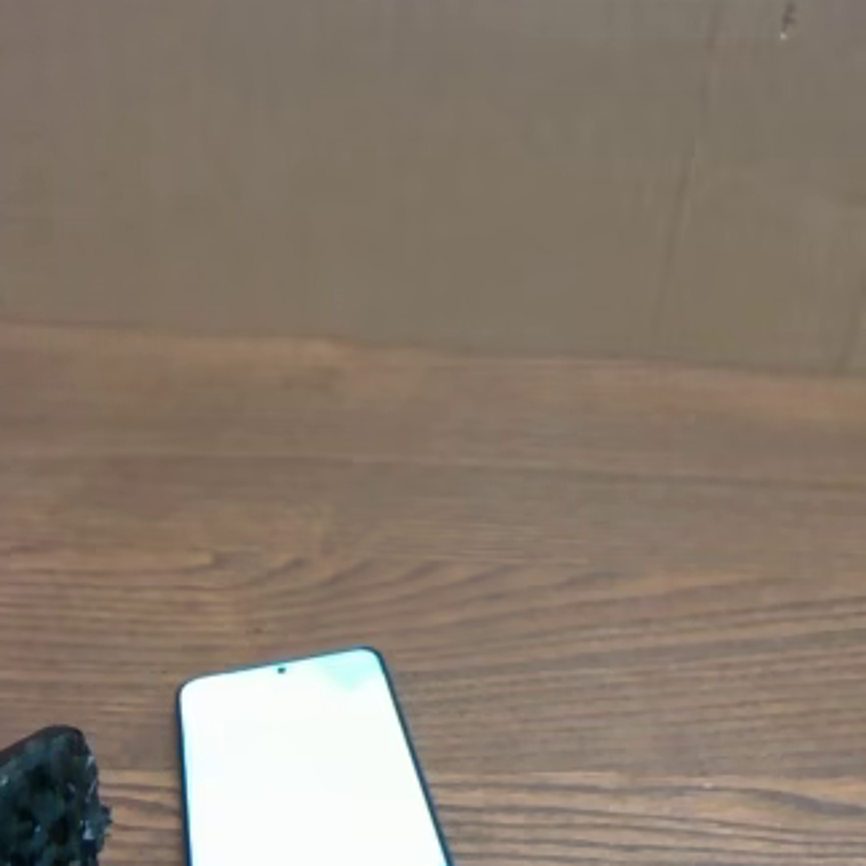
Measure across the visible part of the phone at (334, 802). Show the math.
True size ≈ 7.5 cm
Edge pixels: (185, 811), (427, 798)
Size in pixels = √((427 - 185)² + (811 - 798)²) = 242 px
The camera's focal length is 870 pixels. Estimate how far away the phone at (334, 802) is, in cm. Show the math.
Depth = focal length · true size / size in pixels = 870 · 7.5 / 242 = 27.0 cm
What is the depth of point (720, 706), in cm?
34.2
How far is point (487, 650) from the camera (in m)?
0.357
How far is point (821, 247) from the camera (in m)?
0.604
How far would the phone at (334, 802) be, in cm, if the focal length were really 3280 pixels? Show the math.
Depth = focal length · true size / size in pixels = 3280 · 7.5 / 242 = 101.7 cm
